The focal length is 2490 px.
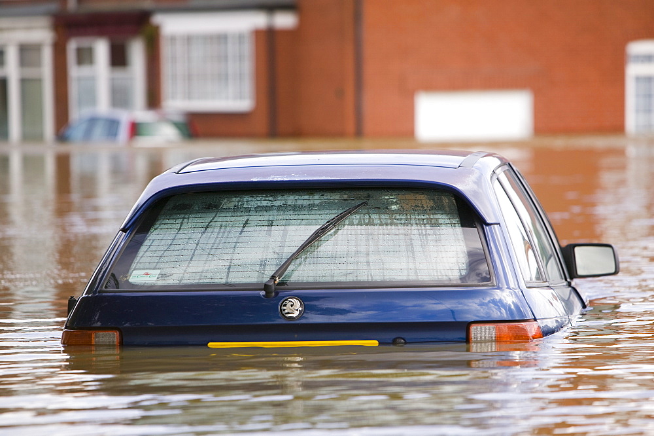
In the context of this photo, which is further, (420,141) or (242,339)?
(420,141)

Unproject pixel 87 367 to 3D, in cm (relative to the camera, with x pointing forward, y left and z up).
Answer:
(852, 82, -51)

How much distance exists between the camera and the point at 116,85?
248ft

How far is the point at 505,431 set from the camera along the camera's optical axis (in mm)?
6949

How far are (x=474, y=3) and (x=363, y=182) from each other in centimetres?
5745

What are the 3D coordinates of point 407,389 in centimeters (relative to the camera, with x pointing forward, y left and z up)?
(775, -25, -53)

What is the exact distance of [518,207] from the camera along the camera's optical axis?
9.61 metres

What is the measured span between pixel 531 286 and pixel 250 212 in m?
0.99

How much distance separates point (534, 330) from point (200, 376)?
1.10 m

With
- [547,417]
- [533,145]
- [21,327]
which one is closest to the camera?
[547,417]

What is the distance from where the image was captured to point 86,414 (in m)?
7.50

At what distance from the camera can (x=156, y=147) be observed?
56.7 meters

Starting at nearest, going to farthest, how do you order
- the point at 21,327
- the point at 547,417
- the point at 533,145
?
the point at 547,417
the point at 21,327
the point at 533,145

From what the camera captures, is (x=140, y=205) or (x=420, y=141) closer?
(x=140, y=205)

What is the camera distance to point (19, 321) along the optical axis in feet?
42.4

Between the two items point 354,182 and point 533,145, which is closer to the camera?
point 354,182

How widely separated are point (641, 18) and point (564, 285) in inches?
2218

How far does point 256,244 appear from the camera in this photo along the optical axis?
825 centimetres

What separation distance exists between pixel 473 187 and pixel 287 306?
0.75 m

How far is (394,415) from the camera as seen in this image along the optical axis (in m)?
7.16

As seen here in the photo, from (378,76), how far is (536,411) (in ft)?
193

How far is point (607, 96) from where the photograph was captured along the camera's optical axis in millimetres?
66687

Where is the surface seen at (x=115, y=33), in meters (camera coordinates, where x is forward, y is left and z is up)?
(74.62, 6.34, 5.51)
